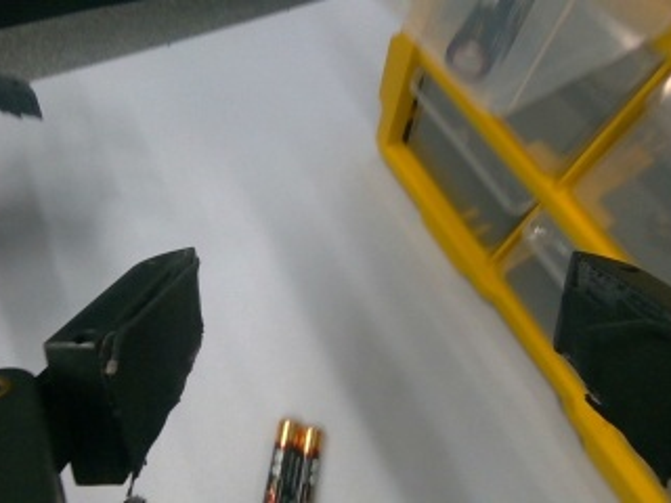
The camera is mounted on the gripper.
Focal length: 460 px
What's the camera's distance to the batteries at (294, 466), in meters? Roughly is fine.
Approximately 0.27 meters.
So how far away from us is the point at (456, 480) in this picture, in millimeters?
Approximately 285 millimeters.
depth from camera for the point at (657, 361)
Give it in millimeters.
Approximately 70 millimeters.
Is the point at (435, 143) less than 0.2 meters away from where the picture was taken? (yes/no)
No.
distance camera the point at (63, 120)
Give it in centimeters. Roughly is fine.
Approximately 38 centimeters.
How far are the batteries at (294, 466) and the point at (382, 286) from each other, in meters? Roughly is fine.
Approximately 0.14 meters.
